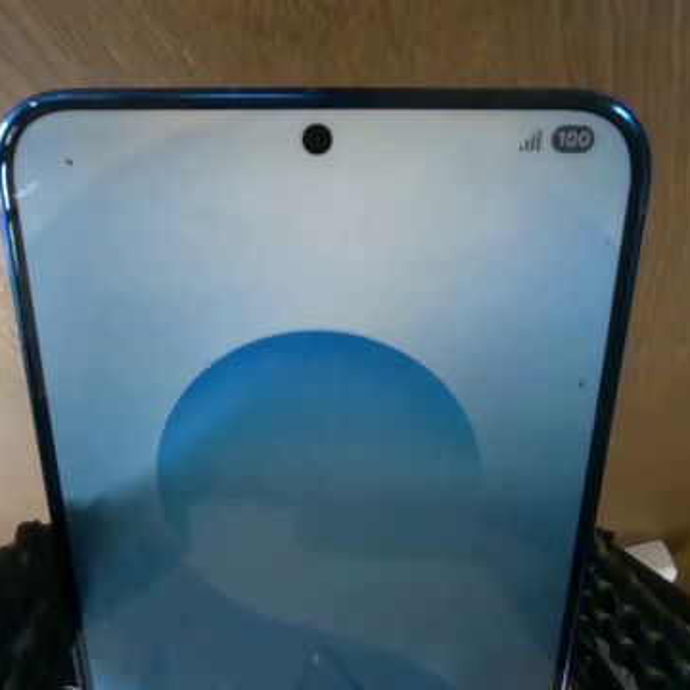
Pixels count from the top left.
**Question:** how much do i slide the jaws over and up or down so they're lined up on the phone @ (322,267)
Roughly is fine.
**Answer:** left by 0 cm, up by 5 cm

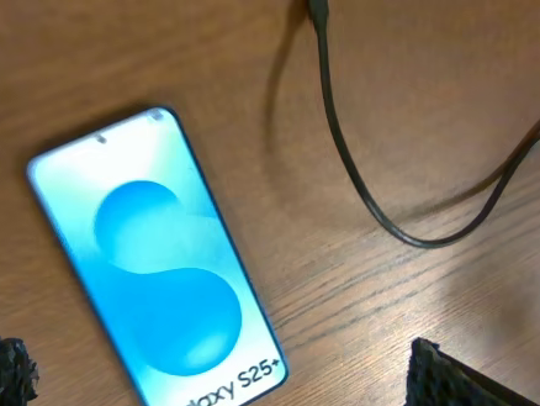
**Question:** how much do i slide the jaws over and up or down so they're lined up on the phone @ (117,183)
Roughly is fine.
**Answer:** left by 5 cm, up by 1 cm

